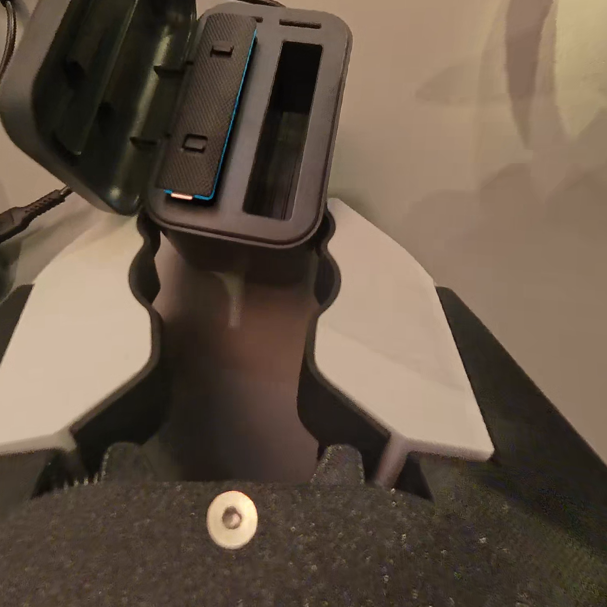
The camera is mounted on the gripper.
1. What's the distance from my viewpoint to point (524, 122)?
~163mm.
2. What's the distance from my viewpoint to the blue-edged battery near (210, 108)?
~99mm.
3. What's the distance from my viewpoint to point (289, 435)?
~143mm.
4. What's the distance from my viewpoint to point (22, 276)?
~147mm.
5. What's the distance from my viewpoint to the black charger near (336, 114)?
~108mm.
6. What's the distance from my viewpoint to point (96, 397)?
~66mm.
